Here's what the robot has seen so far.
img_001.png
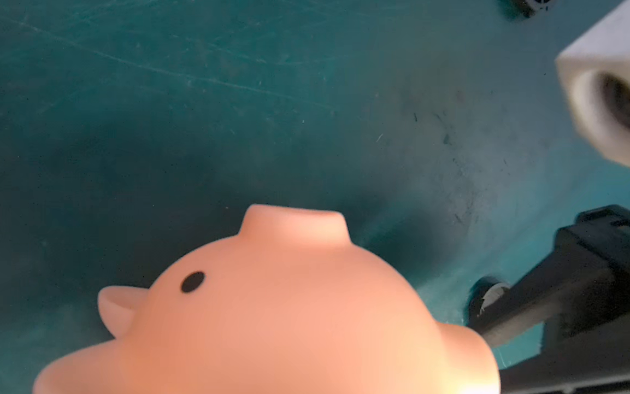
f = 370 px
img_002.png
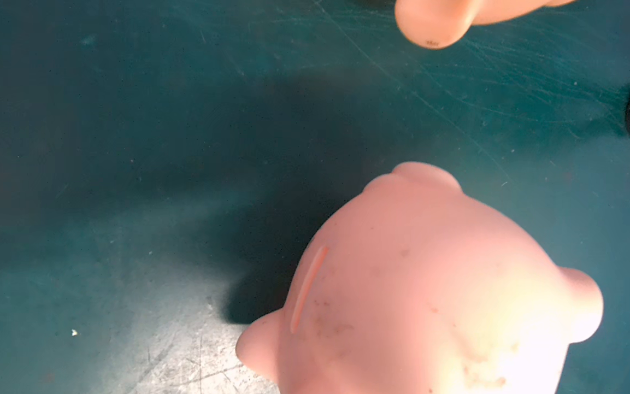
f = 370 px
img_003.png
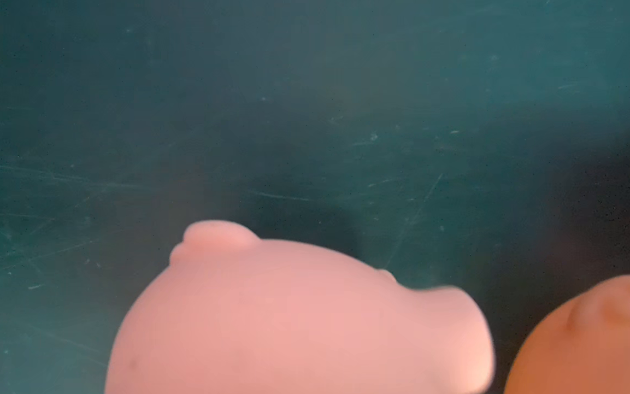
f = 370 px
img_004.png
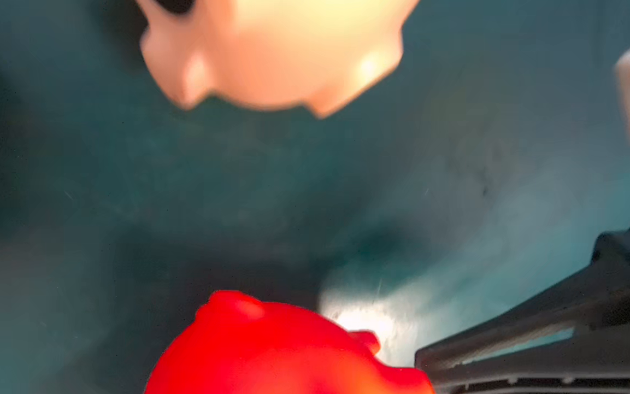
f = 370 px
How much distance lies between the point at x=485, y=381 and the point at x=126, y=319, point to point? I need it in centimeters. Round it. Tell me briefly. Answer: ~16 cm
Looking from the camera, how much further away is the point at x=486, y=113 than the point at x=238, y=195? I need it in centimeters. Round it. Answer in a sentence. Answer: Depth difference is 6 cm.
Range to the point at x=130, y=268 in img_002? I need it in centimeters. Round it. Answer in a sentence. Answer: I'd say 15 cm.
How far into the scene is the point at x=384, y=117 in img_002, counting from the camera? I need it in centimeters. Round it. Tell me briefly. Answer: Looks like 19 cm.
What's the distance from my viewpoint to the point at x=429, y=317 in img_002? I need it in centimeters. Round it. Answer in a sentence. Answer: That's 10 cm.
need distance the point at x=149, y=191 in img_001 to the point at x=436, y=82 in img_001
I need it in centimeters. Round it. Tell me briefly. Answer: Roughly 15 cm in a straight line.
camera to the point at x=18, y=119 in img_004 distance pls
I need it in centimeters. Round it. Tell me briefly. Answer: Approximately 14 cm.
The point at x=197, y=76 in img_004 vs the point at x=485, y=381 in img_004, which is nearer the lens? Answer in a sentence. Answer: I'd say the point at x=197, y=76 in img_004.
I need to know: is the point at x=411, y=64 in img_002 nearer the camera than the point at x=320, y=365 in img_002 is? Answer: no
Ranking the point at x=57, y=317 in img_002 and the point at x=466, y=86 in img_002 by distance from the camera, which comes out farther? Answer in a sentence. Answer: It would be the point at x=466, y=86 in img_002.
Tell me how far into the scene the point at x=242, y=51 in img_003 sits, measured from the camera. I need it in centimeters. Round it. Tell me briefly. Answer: Maybe 16 cm.
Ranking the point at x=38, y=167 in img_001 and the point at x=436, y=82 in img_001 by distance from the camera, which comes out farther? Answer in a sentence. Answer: The point at x=436, y=82 in img_001 is further away.
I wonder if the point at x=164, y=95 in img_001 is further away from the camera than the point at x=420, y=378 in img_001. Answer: yes
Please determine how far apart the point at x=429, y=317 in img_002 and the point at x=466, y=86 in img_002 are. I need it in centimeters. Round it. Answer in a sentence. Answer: That's roughly 15 cm.
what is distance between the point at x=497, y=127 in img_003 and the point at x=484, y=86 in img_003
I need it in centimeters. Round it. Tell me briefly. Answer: Around 2 cm.
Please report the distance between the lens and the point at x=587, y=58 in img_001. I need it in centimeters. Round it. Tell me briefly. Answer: Somewhere near 10 cm.
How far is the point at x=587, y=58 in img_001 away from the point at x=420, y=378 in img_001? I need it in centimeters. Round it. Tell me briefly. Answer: Estimated: 9 cm.
